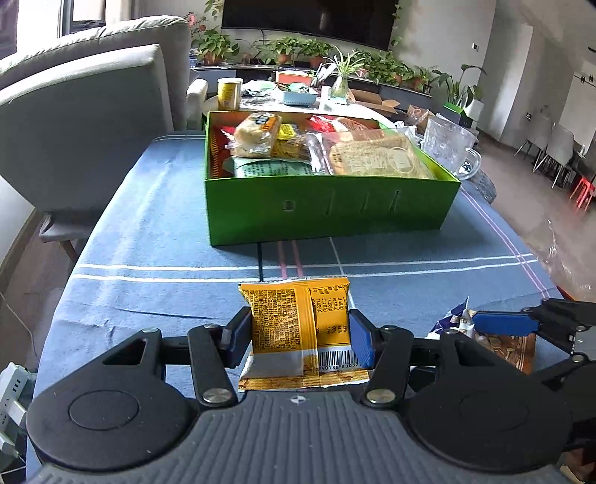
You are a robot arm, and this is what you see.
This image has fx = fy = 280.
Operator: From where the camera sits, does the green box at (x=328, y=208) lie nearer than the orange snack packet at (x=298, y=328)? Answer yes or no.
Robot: no
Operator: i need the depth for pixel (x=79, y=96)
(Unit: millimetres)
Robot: I'd estimate 329mm.
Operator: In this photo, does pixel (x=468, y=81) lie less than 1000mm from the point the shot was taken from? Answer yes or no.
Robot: no
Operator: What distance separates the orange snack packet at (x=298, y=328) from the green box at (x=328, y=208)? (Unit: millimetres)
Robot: ~141mm
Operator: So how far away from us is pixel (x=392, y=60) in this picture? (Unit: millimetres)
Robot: The depth is 2114mm.
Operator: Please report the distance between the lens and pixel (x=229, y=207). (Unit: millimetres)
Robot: It's roughly 220mm from the lens.
